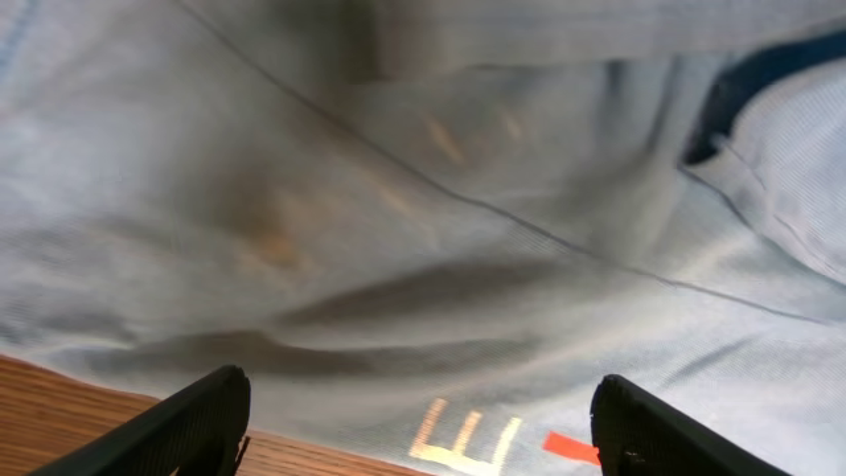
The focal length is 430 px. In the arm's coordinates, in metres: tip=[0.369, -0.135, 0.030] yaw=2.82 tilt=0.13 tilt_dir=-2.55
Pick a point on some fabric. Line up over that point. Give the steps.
Fabric: pixel (432, 243)
Going straight down, the gripper lands at: (412, 312)
Offset right in the picture ≈ 0.005 m
Offset up in the picture ≈ 0.023 m
Picture right, in the arm's axes = (cos(yaw), sin(yaw)) = (cos(2.82), sin(2.82)) = (-0.949, 0.316)
Picture up, in the arm's axes = (-sin(yaw), cos(yaw)) = (-0.316, -0.949)
Move = offset right * picture right + offset up * picture up = 0.005 * (-0.949, 0.316) + 0.023 * (-0.316, -0.949) = (-0.012, -0.020) m
Goal = tip + move = (0.369, -0.135) + (-0.012, -0.020) = (0.357, -0.155) m
Distance to move = sqrt((-0.012)^2 + (-0.020)^2) = 0.023 m
Lined up already (within 0.02 m)? 0.023 >= 0.02, so no
